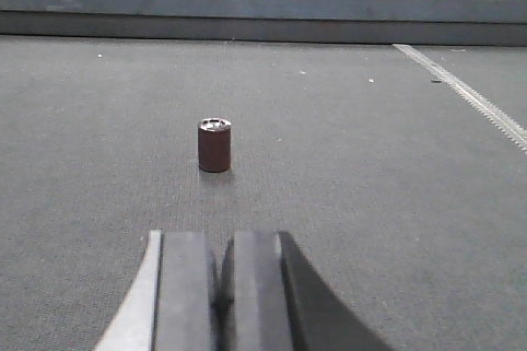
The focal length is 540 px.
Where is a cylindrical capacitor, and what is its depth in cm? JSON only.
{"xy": [213, 130], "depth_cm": 48.0}
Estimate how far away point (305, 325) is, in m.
0.083
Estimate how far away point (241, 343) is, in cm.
8.2
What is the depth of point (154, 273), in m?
0.097
